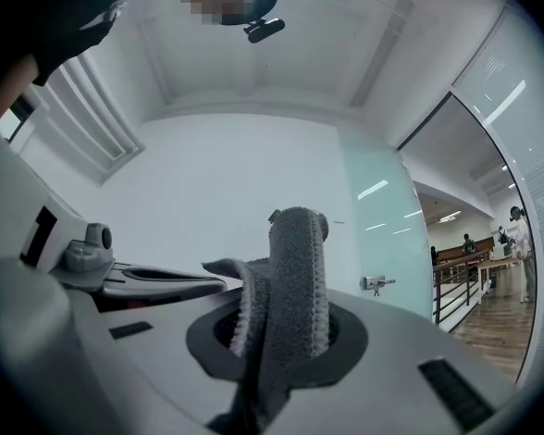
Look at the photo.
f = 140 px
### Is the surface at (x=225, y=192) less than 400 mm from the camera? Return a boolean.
False

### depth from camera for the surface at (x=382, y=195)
From the lens, the surface at (x=382, y=195) is about 968 mm away.

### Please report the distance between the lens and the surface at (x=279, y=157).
From the lens, the surface at (x=279, y=157) is about 1039 mm away.

